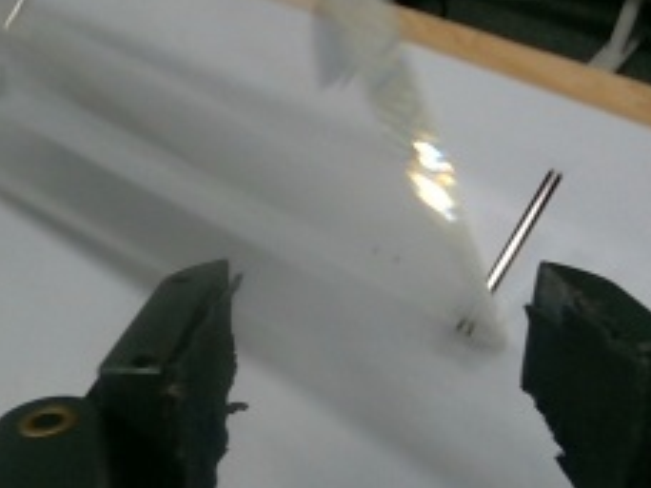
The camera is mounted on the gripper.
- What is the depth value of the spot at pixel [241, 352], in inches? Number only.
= 9.5
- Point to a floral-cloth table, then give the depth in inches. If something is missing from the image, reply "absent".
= absent
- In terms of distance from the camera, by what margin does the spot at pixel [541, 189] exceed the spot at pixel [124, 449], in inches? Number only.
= 9.4
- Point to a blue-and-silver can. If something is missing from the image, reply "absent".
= absent
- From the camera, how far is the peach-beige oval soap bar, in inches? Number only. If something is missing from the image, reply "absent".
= absent
